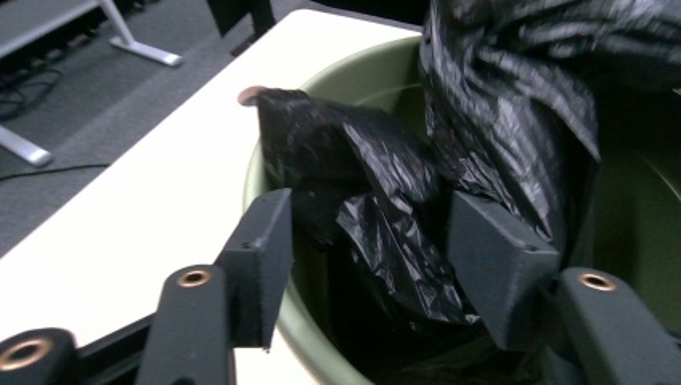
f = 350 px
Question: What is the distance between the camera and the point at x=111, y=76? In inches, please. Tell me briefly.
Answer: Around 69.9 inches.

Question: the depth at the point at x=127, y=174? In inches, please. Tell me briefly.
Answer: 17.0 inches from the camera.

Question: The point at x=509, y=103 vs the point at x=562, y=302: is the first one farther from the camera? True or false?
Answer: True.

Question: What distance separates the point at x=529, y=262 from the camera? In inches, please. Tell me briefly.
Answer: Around 2.8 inches.

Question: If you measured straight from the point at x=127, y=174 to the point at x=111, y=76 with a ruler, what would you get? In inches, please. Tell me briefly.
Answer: About 67.8 inches apart.

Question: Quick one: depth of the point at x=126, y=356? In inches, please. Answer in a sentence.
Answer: I'd say 2.4 inches.

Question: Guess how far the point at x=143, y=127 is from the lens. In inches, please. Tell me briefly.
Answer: Around 59.5 inches.

